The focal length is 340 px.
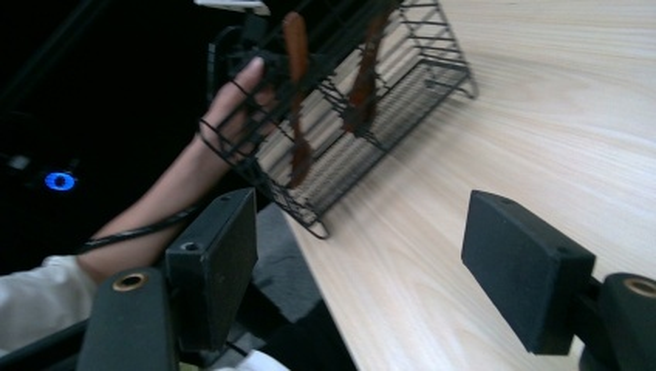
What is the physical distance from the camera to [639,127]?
205 millimetres

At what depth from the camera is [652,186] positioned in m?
0.183

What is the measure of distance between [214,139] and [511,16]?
352 millimetres

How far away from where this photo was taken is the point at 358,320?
0.815ft

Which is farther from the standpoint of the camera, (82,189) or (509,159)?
(82,189)

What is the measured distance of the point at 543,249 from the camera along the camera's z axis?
6.7 centimetres

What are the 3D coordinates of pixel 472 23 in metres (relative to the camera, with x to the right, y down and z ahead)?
(0.169, -0.189, 0.387)

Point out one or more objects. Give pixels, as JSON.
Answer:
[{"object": "basket", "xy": [348, 93]}]

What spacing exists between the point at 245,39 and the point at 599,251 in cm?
37.8

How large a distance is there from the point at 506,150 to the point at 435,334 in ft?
0.481

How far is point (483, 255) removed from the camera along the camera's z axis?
0.091 meters

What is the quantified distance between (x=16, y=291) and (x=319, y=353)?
0.339m

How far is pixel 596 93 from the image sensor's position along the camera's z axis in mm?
237

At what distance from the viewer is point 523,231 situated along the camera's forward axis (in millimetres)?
74

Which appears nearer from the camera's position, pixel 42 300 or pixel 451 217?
pixel 451 217

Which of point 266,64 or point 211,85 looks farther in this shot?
point 211,85

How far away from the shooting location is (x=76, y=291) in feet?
1.293

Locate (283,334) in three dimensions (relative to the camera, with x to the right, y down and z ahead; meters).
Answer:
(-0.052, 0.182, 0.411)
